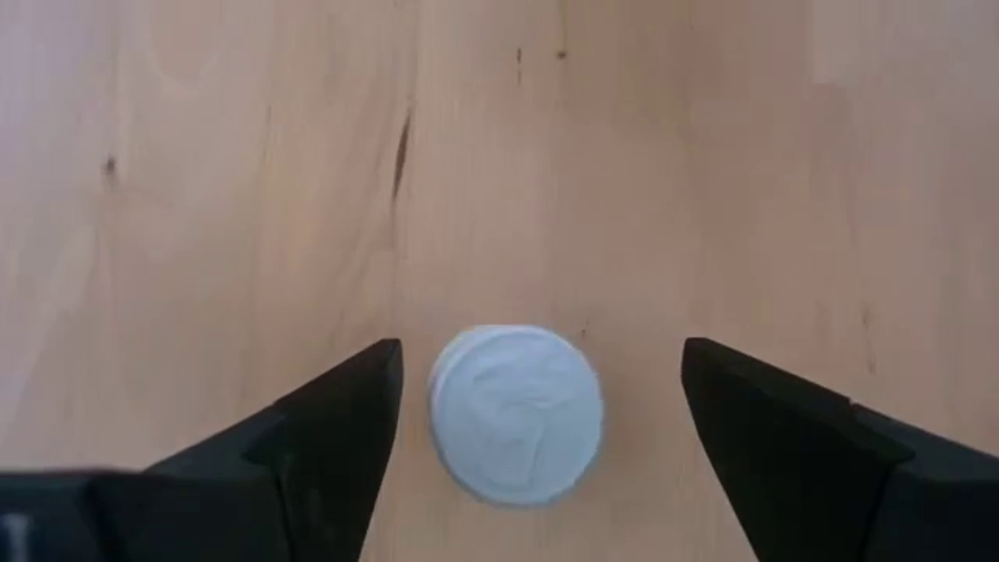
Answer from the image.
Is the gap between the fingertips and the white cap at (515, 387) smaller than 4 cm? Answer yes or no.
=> Yes
